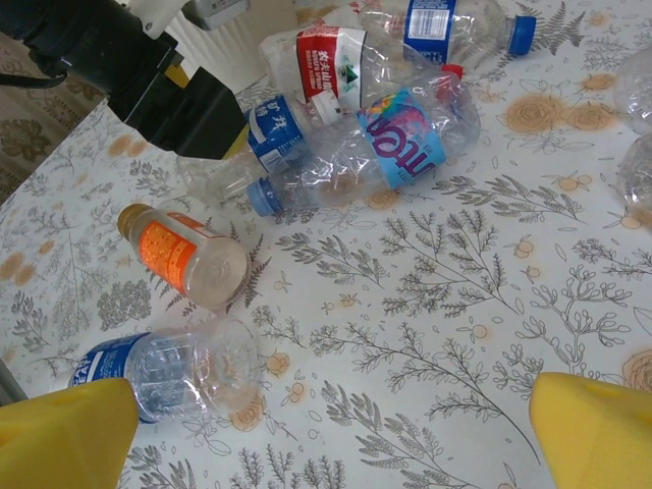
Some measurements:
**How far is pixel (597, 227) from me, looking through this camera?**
26.5 cm

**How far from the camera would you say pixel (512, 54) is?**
36.5 cm

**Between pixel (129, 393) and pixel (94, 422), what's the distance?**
1.4 cm

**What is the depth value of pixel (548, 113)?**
32.5 cm

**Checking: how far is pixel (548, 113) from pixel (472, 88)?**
7.5 cm

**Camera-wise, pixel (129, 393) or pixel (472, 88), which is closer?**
pixel (129, 393)

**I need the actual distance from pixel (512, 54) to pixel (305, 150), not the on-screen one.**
21.5 cm

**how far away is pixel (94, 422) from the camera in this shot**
7.9 cm

